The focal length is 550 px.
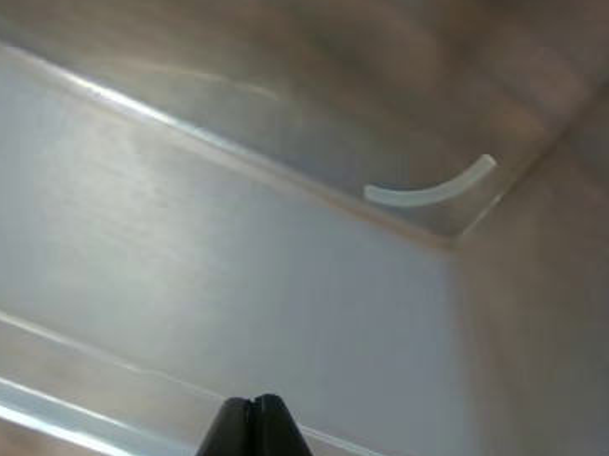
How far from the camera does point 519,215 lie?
18.1 cm

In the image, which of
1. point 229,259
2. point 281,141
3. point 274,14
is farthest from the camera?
point 229,259

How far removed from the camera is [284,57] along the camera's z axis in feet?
0.505

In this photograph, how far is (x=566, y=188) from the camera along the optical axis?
175 millimetres

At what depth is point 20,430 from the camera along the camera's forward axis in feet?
0.842

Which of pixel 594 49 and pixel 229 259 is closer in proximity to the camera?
pixel 594 49

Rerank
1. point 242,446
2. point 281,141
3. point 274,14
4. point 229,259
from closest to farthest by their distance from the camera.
point 242,446 < point 274,14 < point 281,141 < point 229,259

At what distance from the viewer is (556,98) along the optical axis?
0.159m

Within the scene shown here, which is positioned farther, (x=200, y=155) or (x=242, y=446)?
(x=200, y=155)

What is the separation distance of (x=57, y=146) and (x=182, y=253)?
0.056 metres

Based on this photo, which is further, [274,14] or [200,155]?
[200,155]

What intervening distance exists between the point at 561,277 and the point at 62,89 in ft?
0.572

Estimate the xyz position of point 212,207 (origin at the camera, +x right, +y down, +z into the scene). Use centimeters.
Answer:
(-3.2, -0.7, 18.2)

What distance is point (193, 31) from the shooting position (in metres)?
0.150

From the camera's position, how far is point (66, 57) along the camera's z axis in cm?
15.5

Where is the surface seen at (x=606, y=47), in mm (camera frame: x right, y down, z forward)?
(78, -47, 152)

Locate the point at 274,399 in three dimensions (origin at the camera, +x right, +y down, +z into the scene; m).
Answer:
(-0.005, 0.028, 0.089)

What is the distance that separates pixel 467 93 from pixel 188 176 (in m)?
0.088

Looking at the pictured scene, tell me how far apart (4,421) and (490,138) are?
0.831ft

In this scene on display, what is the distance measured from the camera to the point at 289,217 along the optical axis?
0.602 ft

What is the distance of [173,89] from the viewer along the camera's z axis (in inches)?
6.29

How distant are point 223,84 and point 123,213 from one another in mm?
60

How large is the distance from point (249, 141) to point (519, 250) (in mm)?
96
